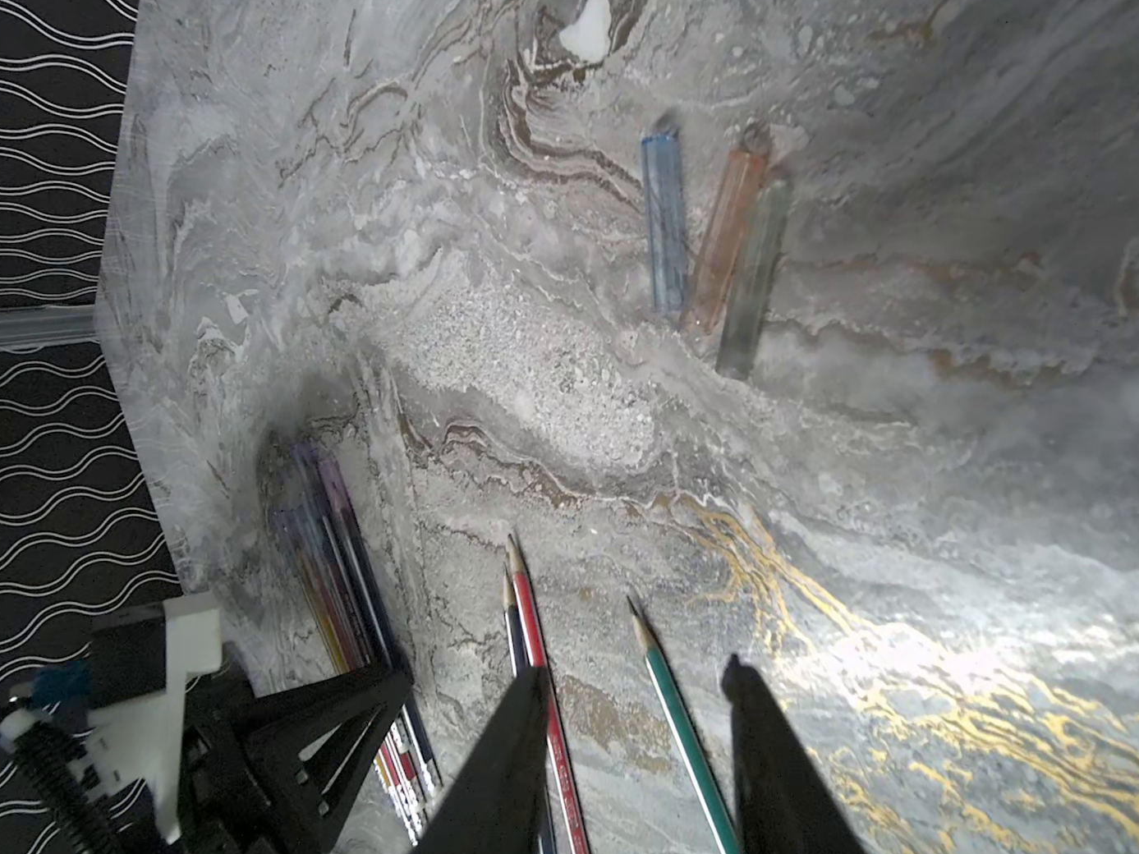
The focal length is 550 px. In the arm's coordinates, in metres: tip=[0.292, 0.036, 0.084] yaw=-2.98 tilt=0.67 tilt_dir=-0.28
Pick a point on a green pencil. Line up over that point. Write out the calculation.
Green pencil: pixel (673, 708)
Going straight down, the gripper lands at: (809, 533)
Offset right in the image ≈ -0.045 m
Offset up in the image ≈ -0.075 m
Image right, in the arm's axes = (cos(yaw), sin(yaw)) = (cos(-2.98), sin(-2.98)) = (-0.987, -0.161)
Image up, in the arm's axes = (-sin(yaw), cos(yaw)) = (0.161, -0.987)
Move = offset right · image right + offset up · image up = -0.045 · (-0.987, -0.161) + (-0.075) · (0.161, -0.987) = (0.032, 0.081) m
New position = tip + move = (0.292, 0.036) + (0.032, 0.081) = (0.324, 0.117) m
Distance to move = √(0.032² + 0.081²) = 0.087 m
Already lined up (within 0.02 m)? 0.087 ≥ 0.02, so no
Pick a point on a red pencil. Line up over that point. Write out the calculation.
Red pencil: pixel (515, 553)
Going straight down, the gripper lands at: (809, 533)
Offset right in the image ≈ -0.126 m
Offset up in the image ≈ -0.043 m
Image right, in the arm's axes = (cos(yaw), sin(yaw)) = (cos(-2.98), sin(-2.98)) = (-0.987, -0.161)
Image up, in the arm's axes = (-sin(yaw), cos(yaw)) = (0.161, -0.987)
Move = offset right · image right + offset up · image up = -0.126 · (-0.987, -0.161) + (-0.043) · (0.161, -0.987) = (0.117, 0.063) m
New position = tip + move = (0.292, 0.036) + (0.117, 0.063) = (0.409, 0.099) m
Distance to move = √(0.117² + 0.063²) = 0.133 m
Already lined up (within 0.02 m)? 0.133 ≥ 0.02, so no
